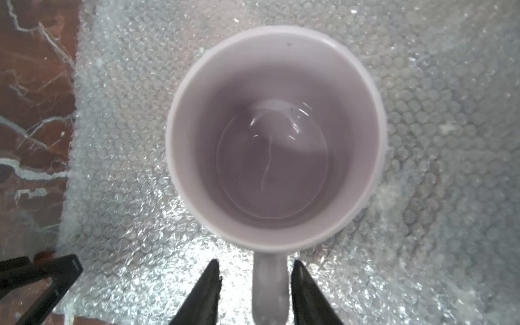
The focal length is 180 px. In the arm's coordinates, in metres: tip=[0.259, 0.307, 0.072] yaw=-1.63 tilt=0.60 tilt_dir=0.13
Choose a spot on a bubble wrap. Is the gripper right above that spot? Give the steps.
Bubble wrap: pixel (423, 261)
Spot straight below the gripper: (263, 237)
Offset right in the image ≈ 0.125 m
Offset up in the image ≈ -0.013 m
Image right, in the arm's axes = (cos(yaw), sin(yaw)) = (cos(-1.63), sin(-1.63)) = (-0.059, -0.998)
Image up, in the arm's axes = (-sin(yaw), cos(yaw)) = (0.998, -0.059)
Move = offset right × image right + offset up × image up = 0.125 × (-0.059, -0.998) + (-0.013) × (0.998, -0.059) = (-0.020, -0.124) m
Target = tip + move = (0.259, 0.307) + (-0.020, -0.124) = (0.239, 0.183) m
Length of the move = √((-0.020)² + (-0.124)²) = 0.126 m
Lined up (within 0.02 m)? 0.126 ≥ 0.02, so no
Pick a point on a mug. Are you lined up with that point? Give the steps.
Mug: pixel (277, 122)
Spot straight below the gripper: (263, 237)
Offset right in the image ≈ 0.012 m
Offset up in the image ≈ 0.085 m
Image right, in the arm's axes = (cos(yaw), sin(yaw)) = (cos(-1.63), sin(-1.63)) = (-0.059, -0.998)
Image up, in the arm's axes = (-sin(yaw), cos(yaw)) = (0.998, -0.059)
Move = offset right × image right + offset up × image up = 0.012 × (-0.059, -0.998) + 0.085 × (0.998, -0.059) = (0.084, -0.017) m
Target = tip + move = (0.259, 0.307) + (0.084, -0.017) = (0.343, 0.290) m
Length of the move = √(0.084² + (-0.017)²) = 0.086 m
Lined up (within 0.02 m)? 0.086 ≥ 0.02, so no
